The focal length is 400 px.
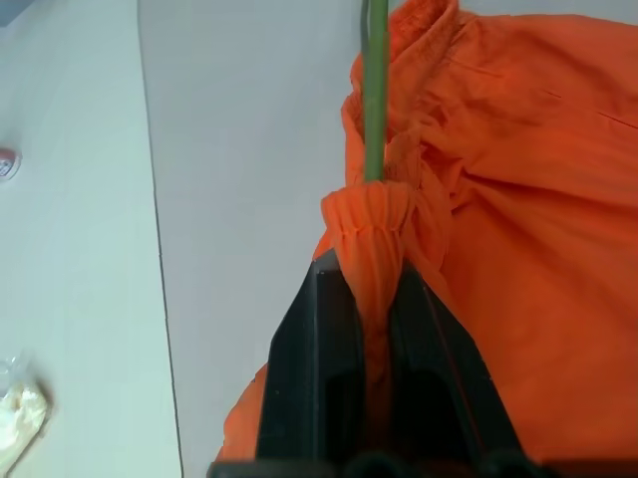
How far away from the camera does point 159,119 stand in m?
0.388

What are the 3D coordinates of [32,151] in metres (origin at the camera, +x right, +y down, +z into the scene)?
(-0.354, -0.111, 0.485)

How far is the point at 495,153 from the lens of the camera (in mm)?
205

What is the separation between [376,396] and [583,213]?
173 millimetres

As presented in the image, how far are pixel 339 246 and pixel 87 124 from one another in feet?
1.572

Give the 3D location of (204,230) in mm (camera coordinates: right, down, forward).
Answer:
(-90, -8, 316)

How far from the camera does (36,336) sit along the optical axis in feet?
1.230

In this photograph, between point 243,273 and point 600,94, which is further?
point 243,273

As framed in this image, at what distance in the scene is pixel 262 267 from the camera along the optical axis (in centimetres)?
28.0

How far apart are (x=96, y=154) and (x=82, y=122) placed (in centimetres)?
6.4

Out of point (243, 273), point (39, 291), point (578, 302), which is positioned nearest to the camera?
point (578, 302)

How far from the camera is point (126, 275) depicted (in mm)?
343

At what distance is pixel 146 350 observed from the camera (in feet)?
1.013

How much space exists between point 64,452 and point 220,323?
17.8 cm

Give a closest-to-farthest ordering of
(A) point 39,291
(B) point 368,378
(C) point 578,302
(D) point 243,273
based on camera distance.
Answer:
(B) point 368,378
(C) point 578,302
(D) point 243,273
(A) point 39,291

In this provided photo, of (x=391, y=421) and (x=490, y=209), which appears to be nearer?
(x=391, y=421)

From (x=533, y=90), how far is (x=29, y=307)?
1.539 ft

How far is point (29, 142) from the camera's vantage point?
49.6cm

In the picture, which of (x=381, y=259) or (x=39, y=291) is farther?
(x=39, y=291)

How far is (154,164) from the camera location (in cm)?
37.1

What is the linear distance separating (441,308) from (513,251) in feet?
0.483

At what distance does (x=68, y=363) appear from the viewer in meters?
0.344

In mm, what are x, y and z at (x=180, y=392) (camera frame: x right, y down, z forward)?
(-99, 110, 283)
